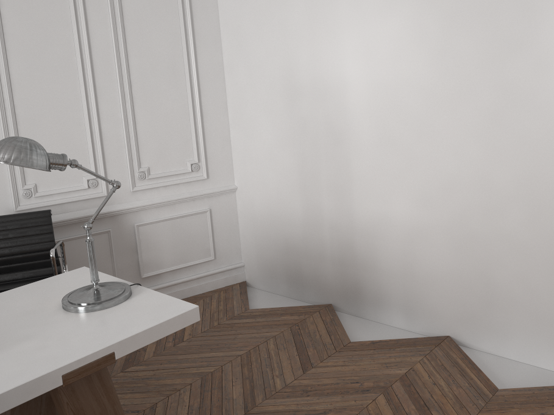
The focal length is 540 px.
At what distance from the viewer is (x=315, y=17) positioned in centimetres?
342

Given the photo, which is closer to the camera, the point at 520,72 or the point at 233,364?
the point at 520,72

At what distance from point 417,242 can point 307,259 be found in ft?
3.06

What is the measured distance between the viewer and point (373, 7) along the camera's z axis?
3.11 meters

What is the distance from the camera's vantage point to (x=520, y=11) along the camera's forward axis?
8.41 feet

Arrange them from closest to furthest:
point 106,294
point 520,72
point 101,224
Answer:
point 106,294 → point 520,72 → point 101,224

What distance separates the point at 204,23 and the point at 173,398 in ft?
8.57

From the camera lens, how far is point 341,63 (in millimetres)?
3360

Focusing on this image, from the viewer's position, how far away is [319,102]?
3555 millimetres

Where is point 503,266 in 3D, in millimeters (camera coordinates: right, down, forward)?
(1230, 319, 2938)

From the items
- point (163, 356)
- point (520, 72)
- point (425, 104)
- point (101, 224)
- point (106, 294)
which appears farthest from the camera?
point (101, 224)

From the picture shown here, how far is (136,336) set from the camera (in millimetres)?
1913

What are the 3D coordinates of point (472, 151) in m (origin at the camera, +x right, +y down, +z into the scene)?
(1.06, -0.31, 2.90)

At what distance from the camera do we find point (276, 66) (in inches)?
147

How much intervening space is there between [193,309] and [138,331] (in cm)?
23

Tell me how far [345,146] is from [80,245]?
1.94 metres

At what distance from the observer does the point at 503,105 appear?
107 inches

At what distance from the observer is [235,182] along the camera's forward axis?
4315 millimetres

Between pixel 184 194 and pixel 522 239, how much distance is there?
2.38 m

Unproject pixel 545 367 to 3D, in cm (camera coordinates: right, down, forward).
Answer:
(142, 84, 291)

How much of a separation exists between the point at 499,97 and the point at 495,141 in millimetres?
229

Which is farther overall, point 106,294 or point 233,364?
point 233,364

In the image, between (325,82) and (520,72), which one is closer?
(520,72)
